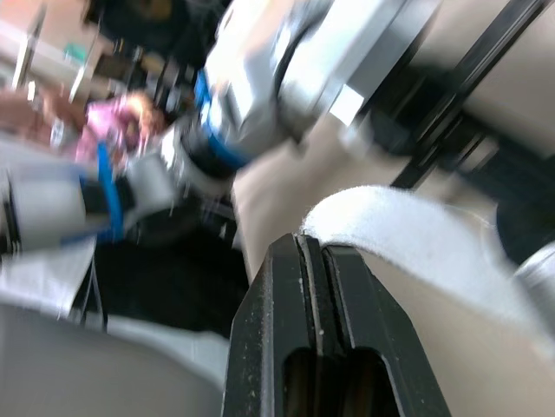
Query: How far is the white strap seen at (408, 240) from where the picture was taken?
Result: Around 9.3 centimeters.
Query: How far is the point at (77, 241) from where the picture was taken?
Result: Around 25.6 centimeters.
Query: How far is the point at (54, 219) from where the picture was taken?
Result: Around 23.9 centimeters.
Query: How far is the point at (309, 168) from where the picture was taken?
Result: Around 28.2 centimeters.
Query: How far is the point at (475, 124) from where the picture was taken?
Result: Around 13.7 centimeters.
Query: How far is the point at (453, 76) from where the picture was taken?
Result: Around 12.9 centimeters.
